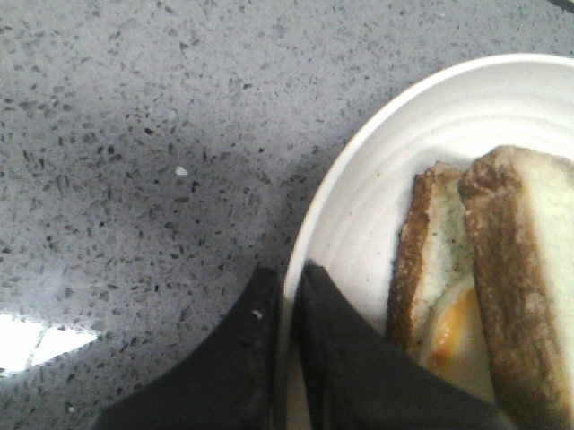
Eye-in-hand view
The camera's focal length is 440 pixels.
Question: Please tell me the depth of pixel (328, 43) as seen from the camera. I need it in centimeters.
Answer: About 15.2 cm.

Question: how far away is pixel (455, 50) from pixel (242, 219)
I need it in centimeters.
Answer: About 10.4 cm.

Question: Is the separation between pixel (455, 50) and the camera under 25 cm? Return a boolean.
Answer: True

